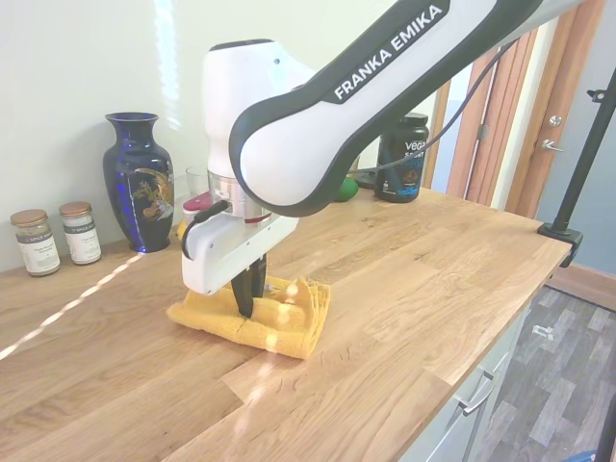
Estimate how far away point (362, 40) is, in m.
0.256
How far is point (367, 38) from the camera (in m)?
0.254
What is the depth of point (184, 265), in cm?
41.6
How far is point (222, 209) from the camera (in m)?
0.419
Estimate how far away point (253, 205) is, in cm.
42.3
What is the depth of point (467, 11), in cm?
23.6
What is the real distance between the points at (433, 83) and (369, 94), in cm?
4.4
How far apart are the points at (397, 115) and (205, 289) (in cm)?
27.3
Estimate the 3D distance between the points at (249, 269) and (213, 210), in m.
0.115
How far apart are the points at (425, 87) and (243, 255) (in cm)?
28.8
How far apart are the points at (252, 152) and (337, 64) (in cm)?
8.9
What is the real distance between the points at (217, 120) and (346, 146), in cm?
16.6
